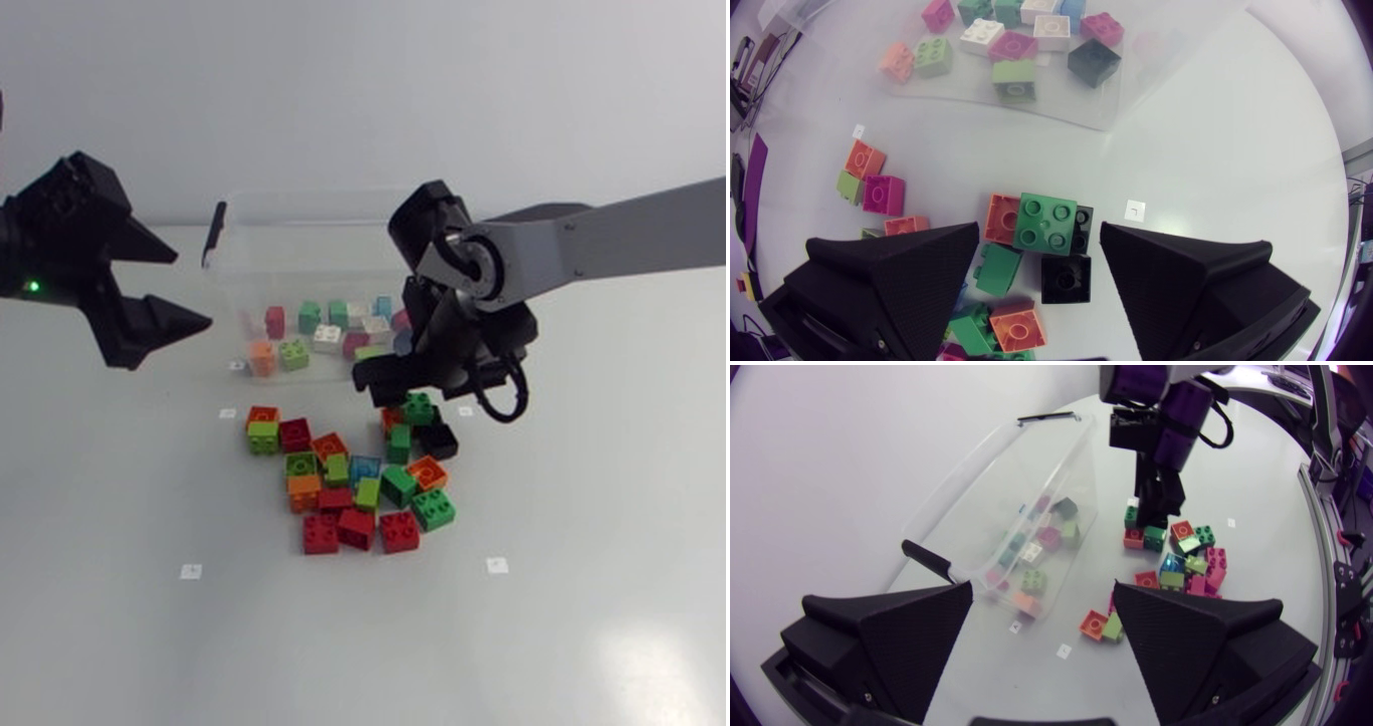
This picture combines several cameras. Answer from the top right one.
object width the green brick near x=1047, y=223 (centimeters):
3.1
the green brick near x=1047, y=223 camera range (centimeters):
12.2
